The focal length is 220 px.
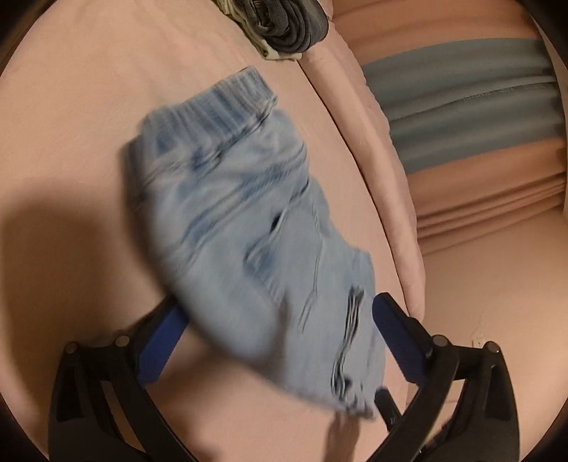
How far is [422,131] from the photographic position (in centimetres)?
97.6

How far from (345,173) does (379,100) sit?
92.6cm

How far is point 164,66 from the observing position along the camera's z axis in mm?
100

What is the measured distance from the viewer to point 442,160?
102.9 centimetres

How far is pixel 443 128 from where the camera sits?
902mm

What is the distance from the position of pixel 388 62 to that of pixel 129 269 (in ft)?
4.305

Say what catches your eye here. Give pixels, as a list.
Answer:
- jeans [231,213]

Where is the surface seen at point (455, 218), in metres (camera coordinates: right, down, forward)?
(1.325, -0.109, 1.295)

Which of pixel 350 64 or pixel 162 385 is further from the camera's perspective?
pixel 350 64

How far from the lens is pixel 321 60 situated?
355 mm

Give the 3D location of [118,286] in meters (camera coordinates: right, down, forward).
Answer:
(-0.067, 0.022, 0.068)

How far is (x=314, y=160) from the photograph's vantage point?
278 millimetres

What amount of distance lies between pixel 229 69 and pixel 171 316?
20.8cm

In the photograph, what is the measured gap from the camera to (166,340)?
0.070 m

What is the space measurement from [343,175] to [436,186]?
4.209 ft

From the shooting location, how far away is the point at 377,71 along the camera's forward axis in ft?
2.787

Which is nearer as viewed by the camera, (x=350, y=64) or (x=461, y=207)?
(x=350, y=64)

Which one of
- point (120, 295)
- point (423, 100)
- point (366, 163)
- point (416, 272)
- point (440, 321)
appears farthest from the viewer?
point (440, 321)
